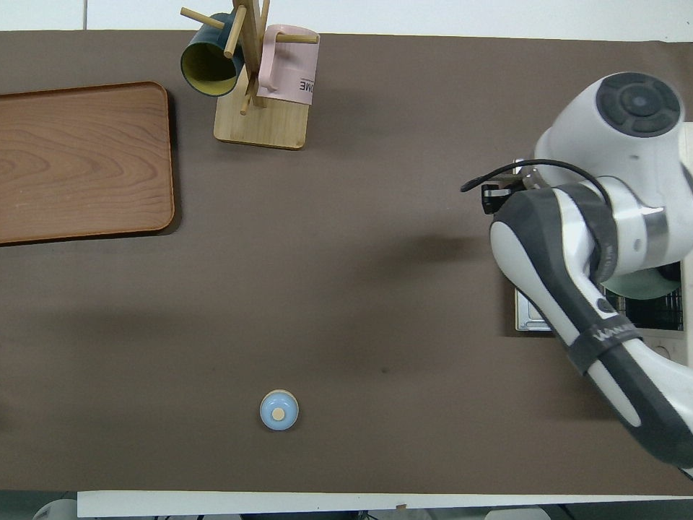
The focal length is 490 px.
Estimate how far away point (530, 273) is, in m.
0.451
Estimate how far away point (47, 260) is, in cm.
84.5
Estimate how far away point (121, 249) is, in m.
0.850
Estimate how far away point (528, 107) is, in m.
0.879
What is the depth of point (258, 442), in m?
0.823
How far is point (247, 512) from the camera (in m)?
0.820
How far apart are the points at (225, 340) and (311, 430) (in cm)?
20.9
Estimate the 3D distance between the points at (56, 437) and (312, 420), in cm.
42.2
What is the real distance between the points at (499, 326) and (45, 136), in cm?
85.3
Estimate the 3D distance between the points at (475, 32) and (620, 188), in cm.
57.5
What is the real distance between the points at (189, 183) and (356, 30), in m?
0.406
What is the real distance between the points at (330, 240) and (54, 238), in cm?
47.2
